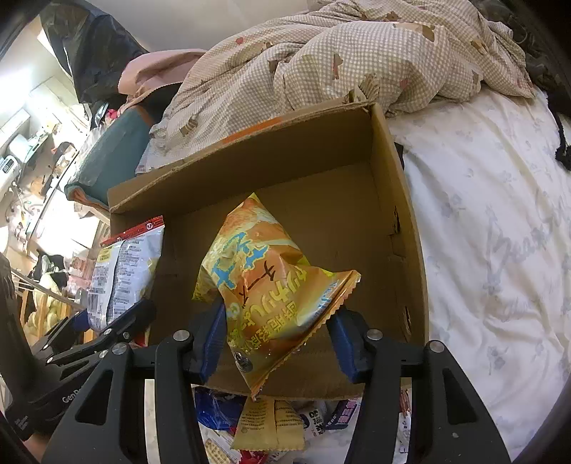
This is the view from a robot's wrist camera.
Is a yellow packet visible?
Yes
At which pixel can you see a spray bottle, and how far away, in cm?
Spray bottle not visible
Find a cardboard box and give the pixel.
[399, 199]
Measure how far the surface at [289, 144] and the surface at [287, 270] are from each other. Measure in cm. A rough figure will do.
10
